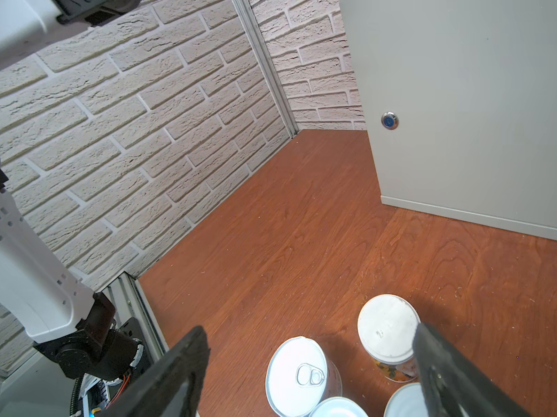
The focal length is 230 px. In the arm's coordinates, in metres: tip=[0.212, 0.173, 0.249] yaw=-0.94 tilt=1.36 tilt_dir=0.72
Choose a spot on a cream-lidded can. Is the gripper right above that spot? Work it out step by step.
Cream-lidded can: pixel (304, 379)
Going straight down, the gripper lands: below the picture
Gap right in the picture: about -0.078 m
Gap up in the picture: about 0.041 m
Picture right, in the arm's axes = (cos(yaw), sin(yaw)) = (cos(-0.94), sin(-0.94)) = (0.590, -0.808)
Picture up, in the arm's axes = (-sin(yaw), cos(yaw)) = (0.808, 0.590)
Move = gap right * picture right + gap up * picture up = -0.078 * (0.590, -0.808) + 0.041 * (0.808, 0.590) = (-0.013, 0.087) m
Goal = tip + move = (0.212, 0.173) + (-0.013, 0.087) = (0.199, 0.260) m
Length of the move = sqrt((-0.013)^2 + 0.087^2) = 0.088 m
Lined up (within 0.02 m)? 0.088 >= 0.02, so no
